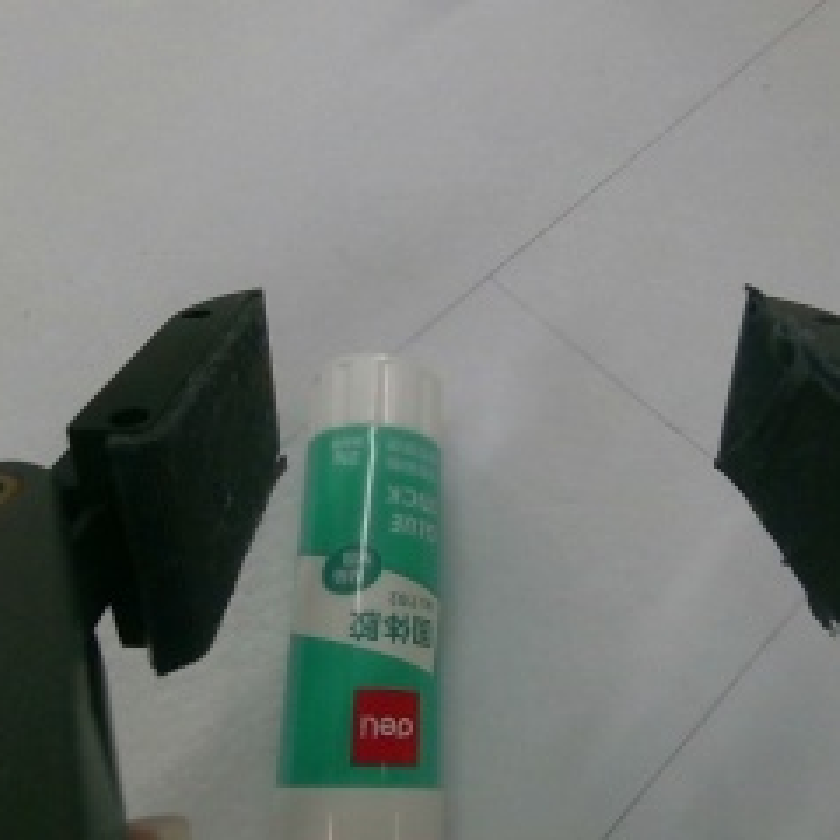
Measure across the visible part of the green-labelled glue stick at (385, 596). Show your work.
Real span ≈ 2.2 cm
Edge pixels: (299, 596), (439, 596)
Span in pixels = 439 - 299 = 140 px
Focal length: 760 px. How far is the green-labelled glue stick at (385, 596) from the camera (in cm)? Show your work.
Depth = focal length × real span / span in pixels = 760 × 2.2 / 140 = 11.9 cm
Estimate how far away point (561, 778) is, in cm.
12.7
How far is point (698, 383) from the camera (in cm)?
16.0
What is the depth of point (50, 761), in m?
0.051
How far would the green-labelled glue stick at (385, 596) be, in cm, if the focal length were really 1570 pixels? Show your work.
Depth = focal length × real span / span in pixels = 1570 × 2.2 / 140 = 24.7 cm
